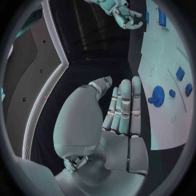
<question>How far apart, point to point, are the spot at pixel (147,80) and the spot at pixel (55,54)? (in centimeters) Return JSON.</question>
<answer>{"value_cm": 248.1}</answer>
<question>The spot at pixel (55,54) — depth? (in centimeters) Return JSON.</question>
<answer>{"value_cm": 143.1}</answer>
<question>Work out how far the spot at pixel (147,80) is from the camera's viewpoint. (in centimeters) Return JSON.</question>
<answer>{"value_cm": 19.9}</answer>
